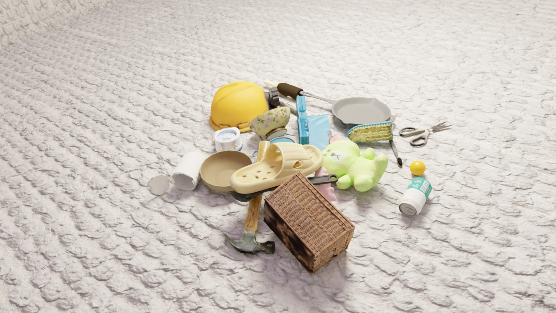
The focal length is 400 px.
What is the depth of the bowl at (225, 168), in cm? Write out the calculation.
Edge pixels: (202, 163), (252, 163)
Physical span parallel to the image plane ≈ 14.4 cm
Span in the image = 252 - 202 = 50 px
Distance = focal length · physical span / span in the image = 400 · 14.4 / 50 = 115.2 cm
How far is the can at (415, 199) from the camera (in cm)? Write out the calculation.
Edge pixels: (424, 178), (405, 215)
Physical span parallel to the image plane ≈ 10.3 cm
Span in the image = √((424 - 405)² + (215 - 178)²) = 42 px
Distance = focal length · physical span / span in the image = 400 · 10.3 / 42 = 98.1 cm
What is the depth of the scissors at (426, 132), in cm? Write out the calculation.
Edge pixels: (399, 133), (450, 126)
Physical span parallel to the image plane ≈ 15.9 cm
Span in the image = √((450 - 399)² + (133 - 126)²) = 51 px
Distance = focal length · physical span / span in the image = 400 · 15.9 / 51 = 124.7 cm
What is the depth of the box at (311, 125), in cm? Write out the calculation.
Edge pixels: (298, 95), (322, 150)
Physical span parallel to the image plane ≈ 18.8 cm
Span in the image = √((322 - 298)² + (150 - 95)²) = 60 px
Distance = focal length · physical span / span in the image = 400 · 18.8 / 60 = 125.3 cm
